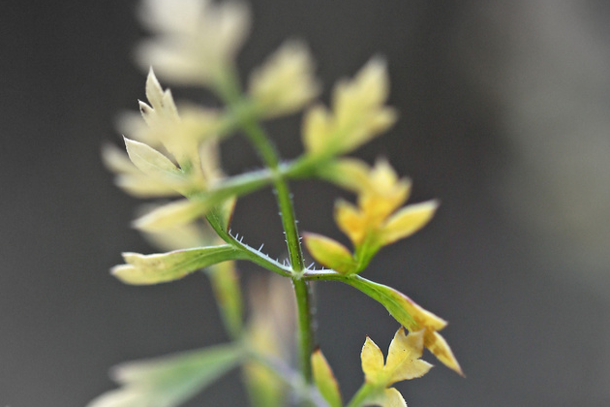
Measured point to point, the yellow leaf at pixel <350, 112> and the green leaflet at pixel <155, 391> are 3 centimeters apart.
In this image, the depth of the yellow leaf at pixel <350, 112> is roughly 10 centimeters.
